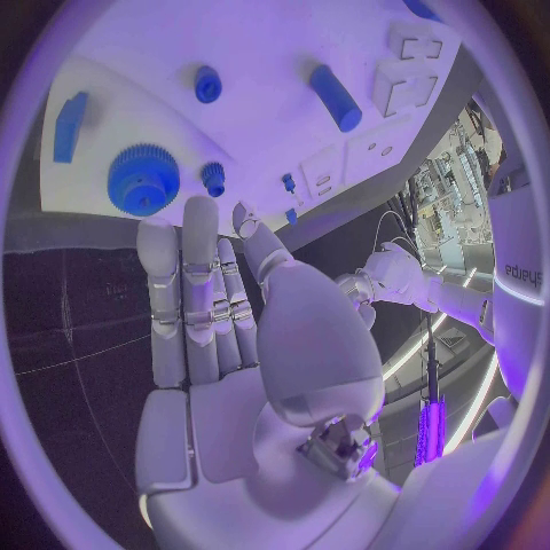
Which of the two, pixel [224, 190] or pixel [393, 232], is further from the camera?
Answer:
pixel [393, 232]
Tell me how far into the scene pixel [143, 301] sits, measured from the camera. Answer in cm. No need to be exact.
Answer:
54 cm
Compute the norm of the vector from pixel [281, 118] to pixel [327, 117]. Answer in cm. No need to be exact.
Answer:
5 cm
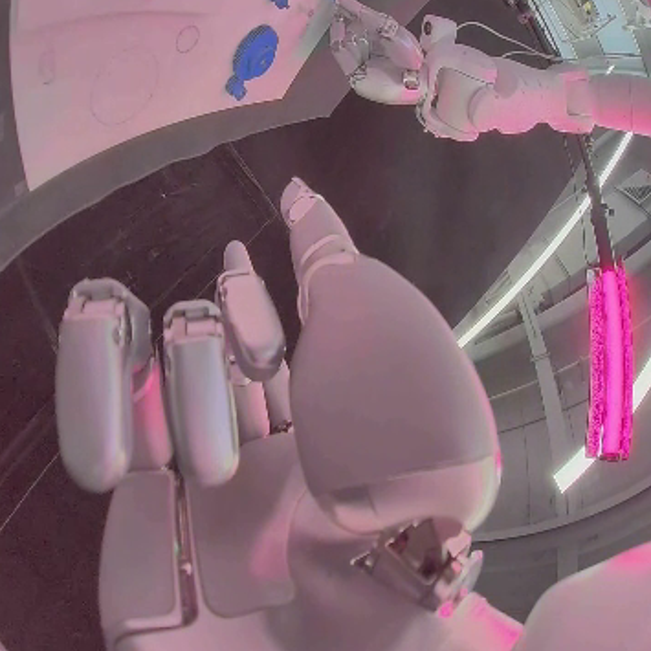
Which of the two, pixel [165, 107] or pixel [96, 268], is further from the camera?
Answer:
pixel [96, 268]
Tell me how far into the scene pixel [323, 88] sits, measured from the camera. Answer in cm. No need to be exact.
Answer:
48 cm
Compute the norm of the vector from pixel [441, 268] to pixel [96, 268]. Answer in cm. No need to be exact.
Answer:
139 cm
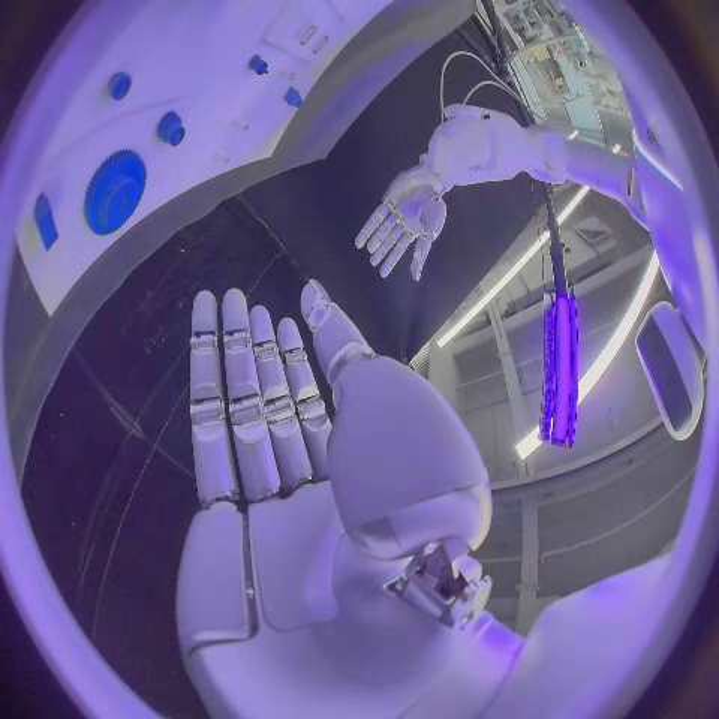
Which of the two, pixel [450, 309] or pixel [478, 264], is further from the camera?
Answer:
pixel [450, 309]
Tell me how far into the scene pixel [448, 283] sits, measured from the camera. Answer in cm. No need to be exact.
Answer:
113 cm
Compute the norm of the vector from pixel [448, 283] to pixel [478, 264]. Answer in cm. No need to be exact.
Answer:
23 cm
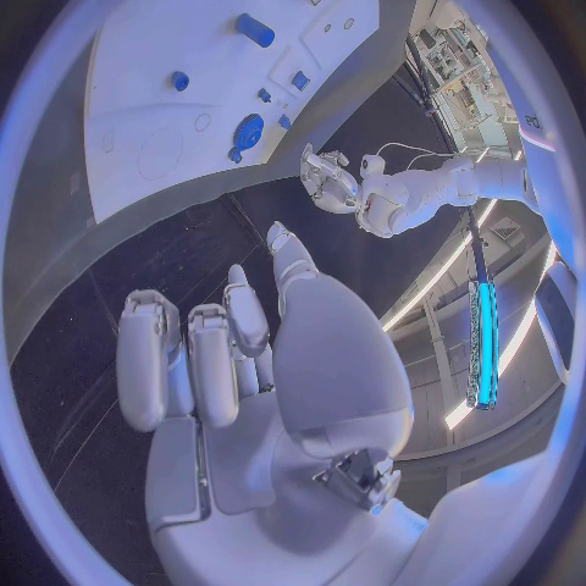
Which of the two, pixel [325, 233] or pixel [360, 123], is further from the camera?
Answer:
pixel [325, 233]
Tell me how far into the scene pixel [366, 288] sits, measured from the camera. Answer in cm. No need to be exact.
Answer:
116 cm
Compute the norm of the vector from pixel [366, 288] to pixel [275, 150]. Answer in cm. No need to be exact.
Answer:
104 cm
